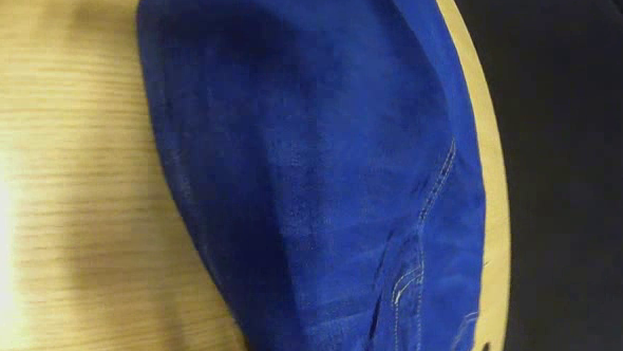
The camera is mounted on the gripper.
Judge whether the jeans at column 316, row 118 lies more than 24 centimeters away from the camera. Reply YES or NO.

NO

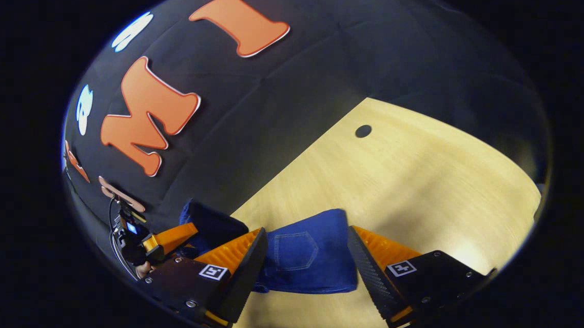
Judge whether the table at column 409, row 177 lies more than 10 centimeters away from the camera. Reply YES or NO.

YES

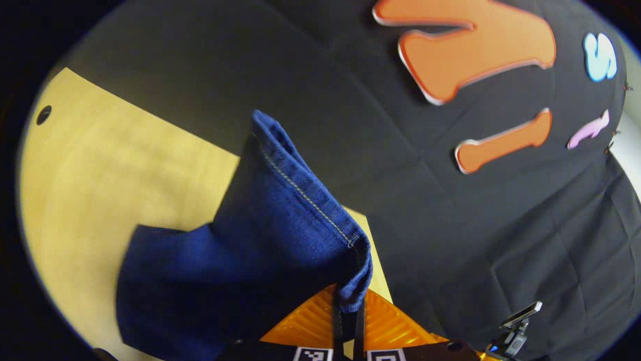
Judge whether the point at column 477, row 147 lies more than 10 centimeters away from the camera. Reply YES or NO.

YES

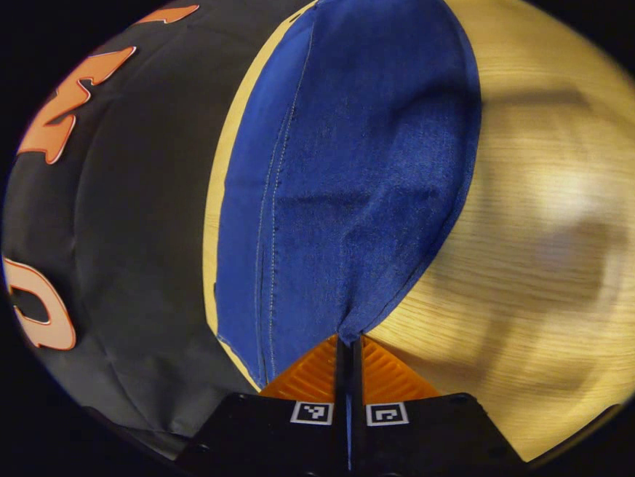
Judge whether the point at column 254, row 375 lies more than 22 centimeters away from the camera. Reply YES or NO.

YES

